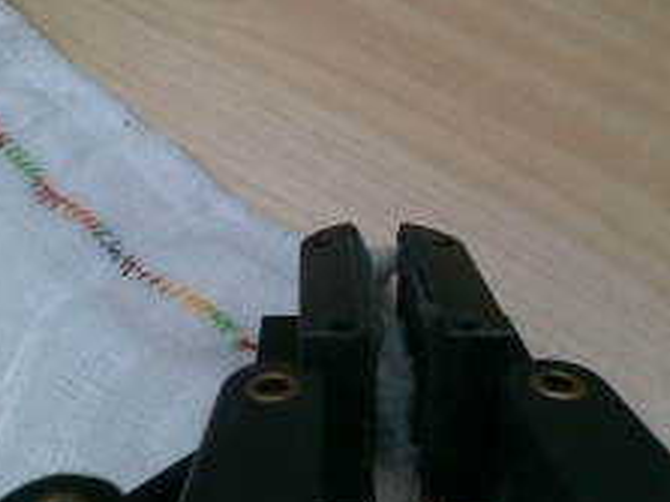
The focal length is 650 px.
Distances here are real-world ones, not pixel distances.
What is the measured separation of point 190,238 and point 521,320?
75mm

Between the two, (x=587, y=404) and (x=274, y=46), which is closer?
(x=587, y=404)

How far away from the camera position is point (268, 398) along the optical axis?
70mm

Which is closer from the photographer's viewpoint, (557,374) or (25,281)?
(557,374)

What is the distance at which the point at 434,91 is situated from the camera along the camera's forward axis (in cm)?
17.3

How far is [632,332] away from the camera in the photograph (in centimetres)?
14.5

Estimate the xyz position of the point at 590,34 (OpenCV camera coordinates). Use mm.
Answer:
(71, -61, 182)

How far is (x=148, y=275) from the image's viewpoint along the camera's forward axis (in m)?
0.132

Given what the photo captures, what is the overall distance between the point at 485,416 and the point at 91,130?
12.6 centimetres

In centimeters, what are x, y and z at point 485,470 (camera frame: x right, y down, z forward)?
(1.8, 2.7, 8.0)

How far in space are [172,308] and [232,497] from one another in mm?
73

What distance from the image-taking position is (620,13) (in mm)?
185

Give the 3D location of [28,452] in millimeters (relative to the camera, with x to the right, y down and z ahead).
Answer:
(-49, 32, 104)

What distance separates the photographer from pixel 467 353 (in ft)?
0.252

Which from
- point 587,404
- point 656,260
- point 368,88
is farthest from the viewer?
point 368,88

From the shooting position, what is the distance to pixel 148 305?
125 mm

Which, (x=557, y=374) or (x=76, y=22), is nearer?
(x=557, y=374)

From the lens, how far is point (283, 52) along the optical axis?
0.585ft

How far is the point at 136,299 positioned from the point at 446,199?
3.00 inches

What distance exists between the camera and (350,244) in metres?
0.098

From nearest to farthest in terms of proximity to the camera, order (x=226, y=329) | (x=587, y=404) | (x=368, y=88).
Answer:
1. (x=587, y=404)
2. (x=226, y=329)
3. (x=368, y=88)

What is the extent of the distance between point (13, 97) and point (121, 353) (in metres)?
0.089

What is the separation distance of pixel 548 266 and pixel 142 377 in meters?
0.094
